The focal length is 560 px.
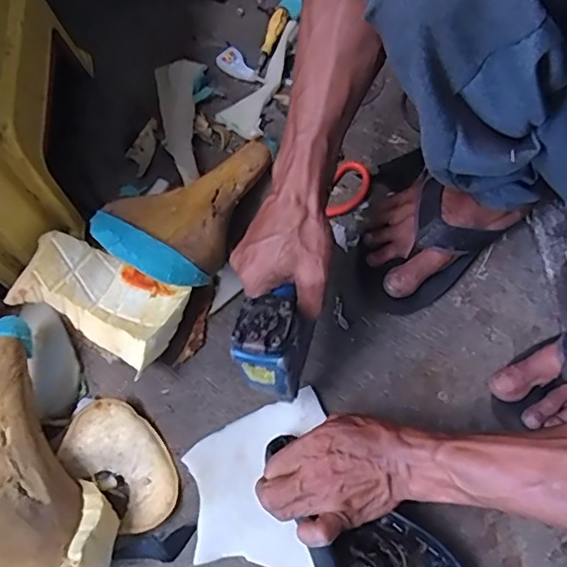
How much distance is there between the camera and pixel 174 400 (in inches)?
22.62

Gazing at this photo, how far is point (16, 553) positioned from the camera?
454 mm

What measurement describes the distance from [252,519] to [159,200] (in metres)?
0.339

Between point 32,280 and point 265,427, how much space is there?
277 mm

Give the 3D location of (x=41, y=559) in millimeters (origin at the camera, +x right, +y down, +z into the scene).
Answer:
(-197, 225, 453)

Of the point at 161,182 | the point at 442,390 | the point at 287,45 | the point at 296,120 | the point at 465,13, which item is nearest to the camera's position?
the point at 465,13

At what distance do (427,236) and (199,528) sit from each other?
372mm

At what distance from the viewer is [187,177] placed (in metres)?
0.660

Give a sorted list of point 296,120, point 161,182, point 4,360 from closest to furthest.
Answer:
point 296,120 < point 4,360 < point 161,182

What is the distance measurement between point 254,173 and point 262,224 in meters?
0.210

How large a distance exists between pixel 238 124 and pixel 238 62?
0.336 feet

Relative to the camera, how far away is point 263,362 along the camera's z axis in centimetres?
42.0

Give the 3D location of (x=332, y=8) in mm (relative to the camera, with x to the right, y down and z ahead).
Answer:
(37, -208, 423)

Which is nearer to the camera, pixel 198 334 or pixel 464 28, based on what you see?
pixel 464 28

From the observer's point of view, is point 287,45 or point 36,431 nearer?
point 36,431

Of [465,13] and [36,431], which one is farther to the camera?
[36,431]

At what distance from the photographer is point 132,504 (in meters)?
0.529

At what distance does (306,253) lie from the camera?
447 millimetres

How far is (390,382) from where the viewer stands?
57.7 cm

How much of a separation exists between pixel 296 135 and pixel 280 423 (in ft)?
0.919

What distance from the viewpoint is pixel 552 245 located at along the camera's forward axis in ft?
2.095

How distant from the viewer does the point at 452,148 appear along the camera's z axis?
399 millimetres

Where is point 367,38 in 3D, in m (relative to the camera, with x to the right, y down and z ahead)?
(0.065, -0.190, 0.434)
